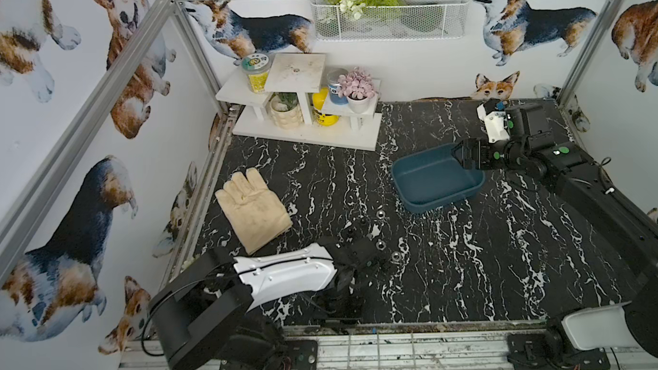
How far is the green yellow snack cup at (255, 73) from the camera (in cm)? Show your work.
Real span ≈ 11.8 cm
Opposite edges: (255, 52), (255, 94)
Apparent span = 94 - 52 = 42 px
Focal length ≈ 360 px
Depth = focal length · real span / apparent span = 360 · 11.8 / 42 = 101.1 cm
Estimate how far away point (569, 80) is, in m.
1.20
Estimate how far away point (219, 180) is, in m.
1.05
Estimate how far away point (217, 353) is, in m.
0.46
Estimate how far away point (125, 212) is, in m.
0.77
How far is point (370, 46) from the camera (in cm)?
111.3
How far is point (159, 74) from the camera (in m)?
0.90
